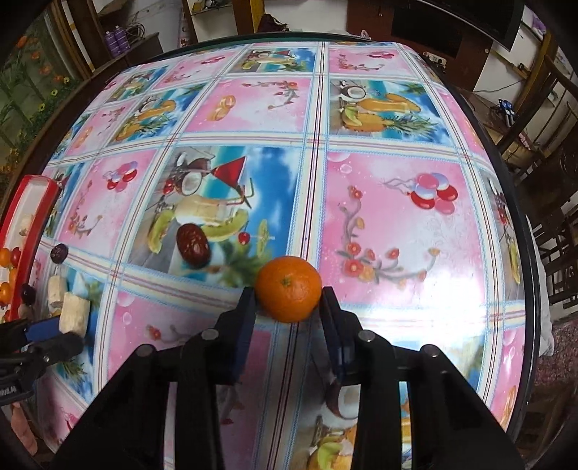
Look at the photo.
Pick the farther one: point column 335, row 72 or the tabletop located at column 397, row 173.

Point column 335, row 72.

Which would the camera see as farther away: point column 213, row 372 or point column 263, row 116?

Point column 263, row 116.

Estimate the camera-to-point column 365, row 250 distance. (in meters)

0.14 metres.

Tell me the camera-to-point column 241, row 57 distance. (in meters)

0.28 metres.

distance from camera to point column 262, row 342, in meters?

0.12 metres.

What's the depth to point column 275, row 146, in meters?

0.18 metres.

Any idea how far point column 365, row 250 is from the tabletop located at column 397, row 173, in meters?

0.07 metres.

